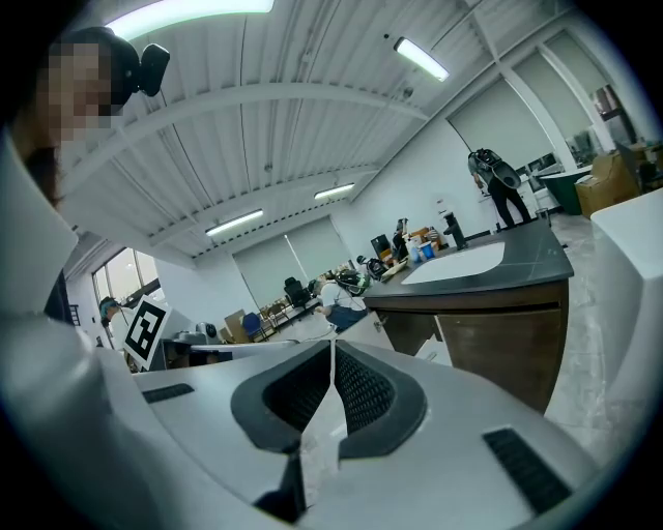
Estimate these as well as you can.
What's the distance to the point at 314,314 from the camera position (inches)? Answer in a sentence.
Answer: The point at 314,314 lies at roughly 163.6 in from the camera.
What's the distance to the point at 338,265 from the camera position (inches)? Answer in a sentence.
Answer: The point at 338,265 lies at roughly 206.1 in from the camera.
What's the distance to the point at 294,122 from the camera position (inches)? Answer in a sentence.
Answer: The point at 294,122 lies at roughly 64.3 in from the camera.
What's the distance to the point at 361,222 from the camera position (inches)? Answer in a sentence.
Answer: The point at 361,222 lies at roughly 220.8 in from the camera.
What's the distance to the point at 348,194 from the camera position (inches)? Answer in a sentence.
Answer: The point at 348,194 lies at roughly 203.8 in from the camera.
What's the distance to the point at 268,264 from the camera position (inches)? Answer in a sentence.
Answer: The point at 268,264 lies at roughly 179.6 in from the camera.
